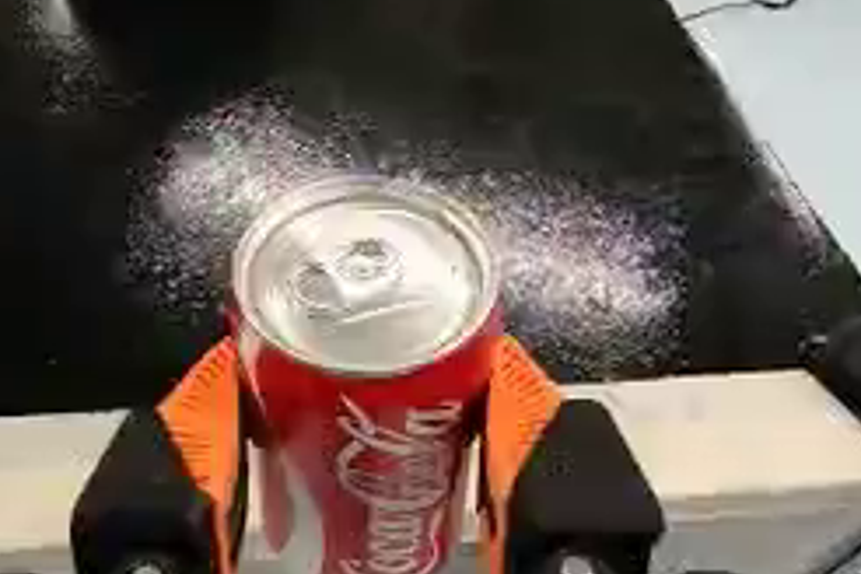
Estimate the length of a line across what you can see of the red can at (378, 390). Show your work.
Actual size ≈ 4.8 cm
Edges: (253, 390), (481, 390)
Size in pixels = 481 - 253 = 228 px
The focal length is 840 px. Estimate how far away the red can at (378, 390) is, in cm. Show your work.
Distance = focal length × actual size / size in pixels = 840 × 4.8 / 228 = 17.7 cm
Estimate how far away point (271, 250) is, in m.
0.185
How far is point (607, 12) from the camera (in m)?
0.535
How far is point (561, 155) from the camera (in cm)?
43.4
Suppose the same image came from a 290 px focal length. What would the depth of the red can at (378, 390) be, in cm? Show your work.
Distance = focal length × actual size / size in pixels = 290 × 4.8 / 228 = 6.1 cm
